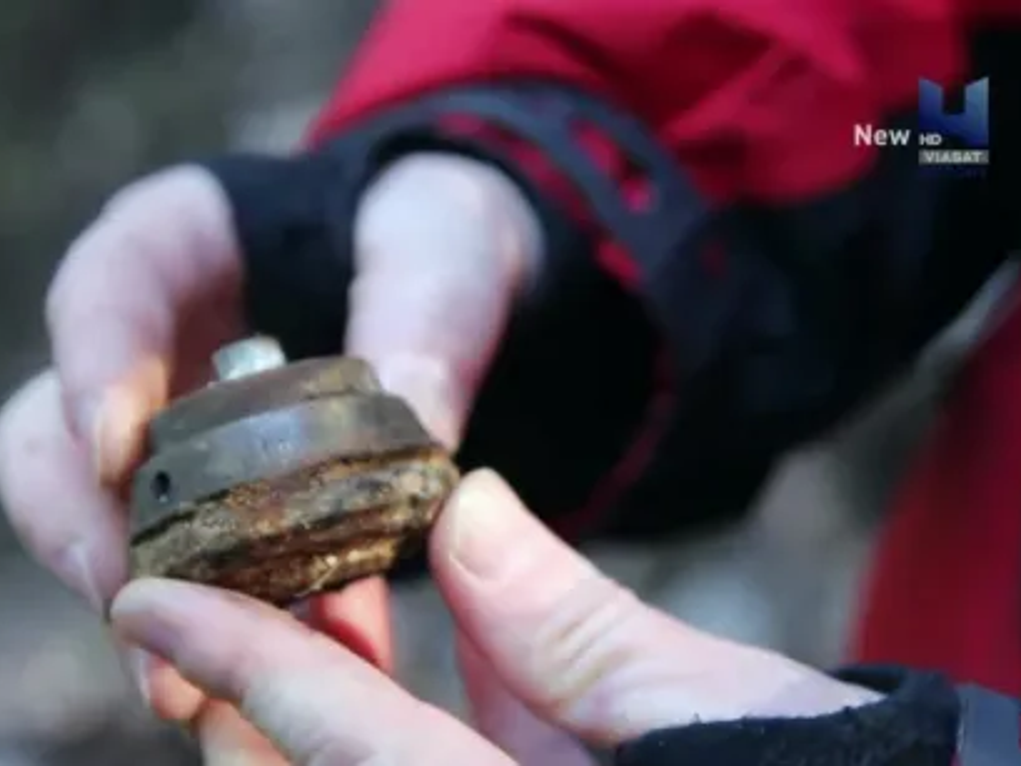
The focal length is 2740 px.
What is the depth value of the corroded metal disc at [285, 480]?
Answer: approximately 448 mm
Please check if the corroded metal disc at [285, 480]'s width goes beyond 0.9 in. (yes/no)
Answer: yes
